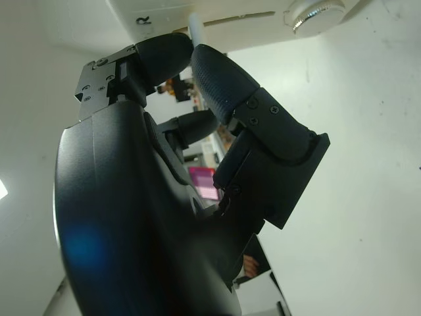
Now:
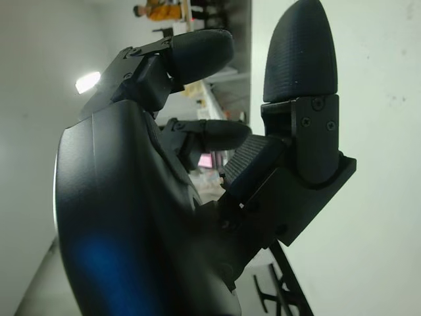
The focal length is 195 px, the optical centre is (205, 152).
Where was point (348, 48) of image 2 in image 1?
[282, 99]
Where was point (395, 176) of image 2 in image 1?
[327, 203]
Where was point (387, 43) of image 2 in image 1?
[301, 98]
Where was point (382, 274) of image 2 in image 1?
[341, 298]
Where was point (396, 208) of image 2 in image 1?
[334, 231]
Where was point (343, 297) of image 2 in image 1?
out of view
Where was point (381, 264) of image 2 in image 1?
[339, 287]
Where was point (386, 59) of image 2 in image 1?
[302, 109]
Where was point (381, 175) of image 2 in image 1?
[319, 202]
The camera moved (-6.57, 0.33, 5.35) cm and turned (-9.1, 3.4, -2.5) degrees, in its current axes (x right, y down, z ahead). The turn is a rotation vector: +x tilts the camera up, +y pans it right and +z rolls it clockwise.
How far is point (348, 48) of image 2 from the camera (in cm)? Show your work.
In image 1: (282, 99)
Lens distortion: small
Corrected for the turn = (282, 99) rotated by (9.1, -3.4, 2.5) degrees = (276, 69)
Parallax in x = 276 - 348 = -72 px
Pixels from centre = 276 - 205 = 71 px
Depth = (focal length * move right - pixels from centre * move ahead) / parallax = (195 * (-6.57) - 71 * 5.35) / (-72) = (-1281.15 - 379.85) / (-72) = -1661 / (-72) = 23.1 cm
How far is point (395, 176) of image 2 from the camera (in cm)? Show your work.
In image 1: (327, 203)
Lens distortion: small
Corrected for the turn = (327, 203) rotated by (9.1, -3.4, 2.5) degrees = (307, 174)
Parallax in x = 307 - 395 = -88 px
Pixels from centre = 307 - 205 = 102 px
Depth = (focal length * move right - pixels from centre * move ahead) / parallax = (195 * (-6.57) - 102 * 5.35) / (-88) = (-1281.15 - 545.7) / (-88) = -1826.85 / (-88) = 20.8 cm
